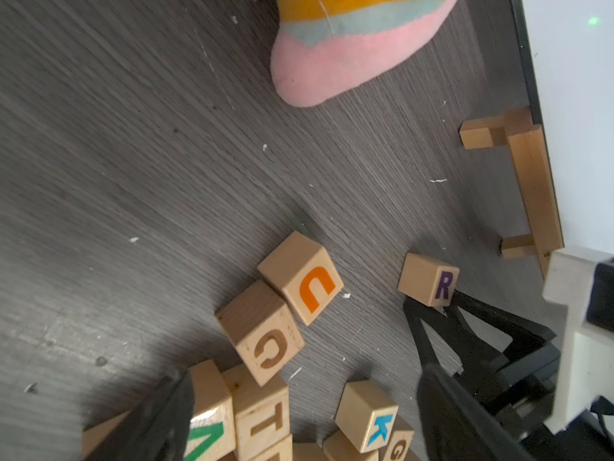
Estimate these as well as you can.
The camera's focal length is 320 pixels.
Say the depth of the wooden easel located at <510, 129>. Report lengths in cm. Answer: Approx. 22.0 centimetres
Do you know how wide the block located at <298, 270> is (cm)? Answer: Approx. 3.8 centimetres
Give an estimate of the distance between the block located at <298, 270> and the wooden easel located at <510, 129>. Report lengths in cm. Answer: Approx. 17.8 centimetres
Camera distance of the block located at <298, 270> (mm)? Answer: Approx. 155 millimetres
